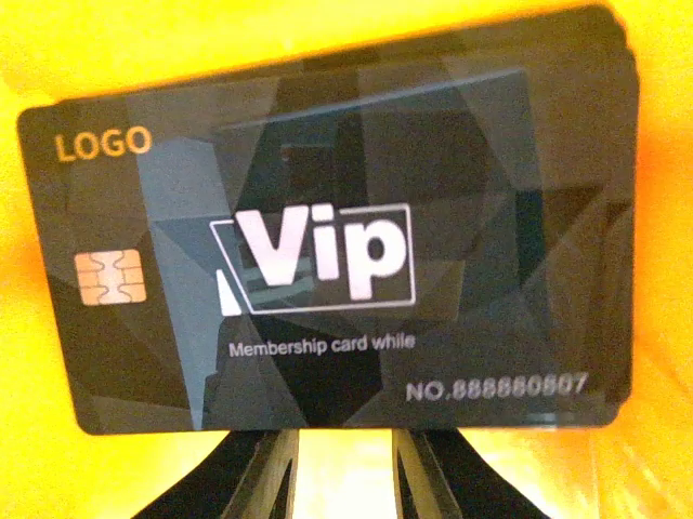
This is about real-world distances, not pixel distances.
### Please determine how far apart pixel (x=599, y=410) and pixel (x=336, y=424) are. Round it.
approximately 4cm

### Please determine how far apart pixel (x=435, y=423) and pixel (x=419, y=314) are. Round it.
approximately 2cm

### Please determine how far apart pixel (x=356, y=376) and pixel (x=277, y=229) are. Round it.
approximately 3cm

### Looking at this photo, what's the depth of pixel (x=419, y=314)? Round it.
approximately 7cm

